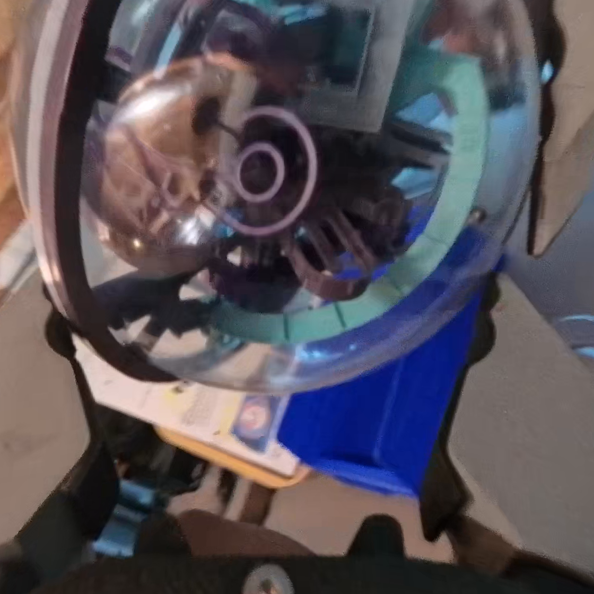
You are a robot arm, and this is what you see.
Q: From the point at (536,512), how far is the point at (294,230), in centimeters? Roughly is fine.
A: They're about 7cm apart.
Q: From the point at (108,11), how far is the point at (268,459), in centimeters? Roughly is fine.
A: They're about 56cm apart.
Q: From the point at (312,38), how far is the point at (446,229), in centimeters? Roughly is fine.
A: They're about 6cm apart.
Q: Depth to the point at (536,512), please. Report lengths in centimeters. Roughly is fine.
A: 6cm.
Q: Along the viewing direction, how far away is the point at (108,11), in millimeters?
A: About 73mm.
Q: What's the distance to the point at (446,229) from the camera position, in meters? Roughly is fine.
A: The camera is 0.12m from the point at (446,229).
